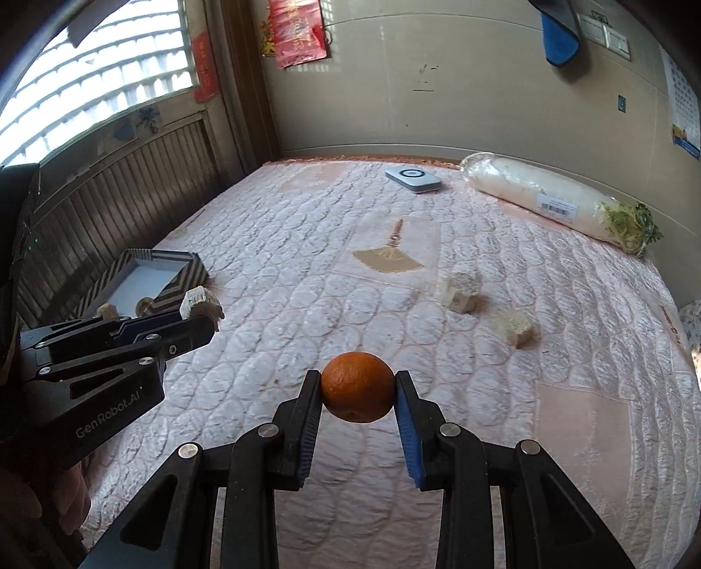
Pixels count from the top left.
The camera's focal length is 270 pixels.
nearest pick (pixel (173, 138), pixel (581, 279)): pixel (581, 279)
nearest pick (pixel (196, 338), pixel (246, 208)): pixel (196, 338)
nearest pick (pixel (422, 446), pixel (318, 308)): pixel (422, 446)
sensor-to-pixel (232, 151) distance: 61.6 centimetres
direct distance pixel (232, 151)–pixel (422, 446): 82.2 centimetres
